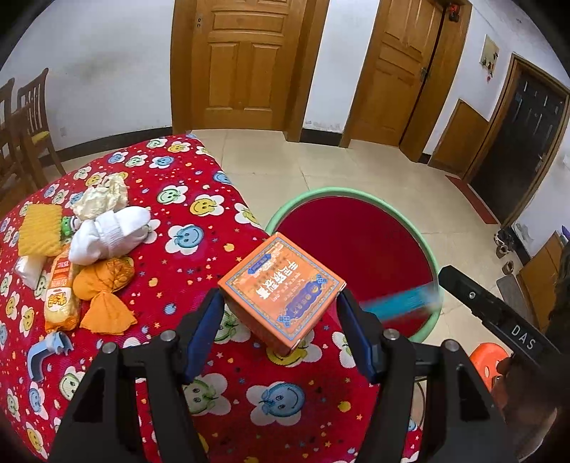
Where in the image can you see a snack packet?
(60, 295)

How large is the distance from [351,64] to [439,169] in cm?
165.9

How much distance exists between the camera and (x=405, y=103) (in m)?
1.63

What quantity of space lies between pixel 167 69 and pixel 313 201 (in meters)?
1.49

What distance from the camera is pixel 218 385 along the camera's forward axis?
0.372 ft

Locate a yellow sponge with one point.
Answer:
(39, 229)

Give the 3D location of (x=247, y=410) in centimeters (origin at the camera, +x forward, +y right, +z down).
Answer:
(10.6, -2.2, 11.2)

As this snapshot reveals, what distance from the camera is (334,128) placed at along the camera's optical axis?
1573 mm

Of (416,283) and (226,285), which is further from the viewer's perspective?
(416,283)

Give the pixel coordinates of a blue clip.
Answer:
[46, 352]

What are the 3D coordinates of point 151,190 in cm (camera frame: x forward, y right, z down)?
(22.9, -15.9, -5.5)

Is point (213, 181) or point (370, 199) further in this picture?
point (370, 199)

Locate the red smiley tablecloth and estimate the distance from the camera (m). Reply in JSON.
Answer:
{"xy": [236, 371], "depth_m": 0.123}

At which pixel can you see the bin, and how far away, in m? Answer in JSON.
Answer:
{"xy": [281, 210], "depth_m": 0.283}

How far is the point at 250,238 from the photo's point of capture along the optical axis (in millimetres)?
200

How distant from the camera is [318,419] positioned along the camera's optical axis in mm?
105

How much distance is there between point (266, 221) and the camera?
1.01 meters

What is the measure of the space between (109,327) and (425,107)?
249.9 cm

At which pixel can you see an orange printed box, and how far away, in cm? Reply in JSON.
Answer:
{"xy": [281, 289], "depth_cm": 9.9}

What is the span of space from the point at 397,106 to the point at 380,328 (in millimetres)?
2322

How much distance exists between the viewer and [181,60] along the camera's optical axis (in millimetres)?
1015

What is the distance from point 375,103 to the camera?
1621 millimetres

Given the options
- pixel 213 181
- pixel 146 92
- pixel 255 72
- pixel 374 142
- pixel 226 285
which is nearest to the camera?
pixel 226 285
